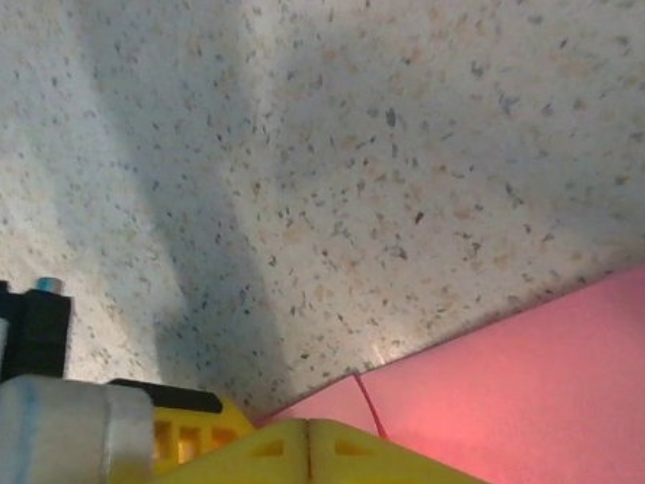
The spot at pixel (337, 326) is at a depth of 179 mm.
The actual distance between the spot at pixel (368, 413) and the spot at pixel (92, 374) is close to 132 mm.
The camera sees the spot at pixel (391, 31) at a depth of 161 mm.
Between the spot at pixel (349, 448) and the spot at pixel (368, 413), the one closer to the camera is the spot at pixel (349, 448).
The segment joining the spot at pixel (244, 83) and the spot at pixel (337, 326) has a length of 85 mm.
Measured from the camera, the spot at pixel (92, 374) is 242 mm away.
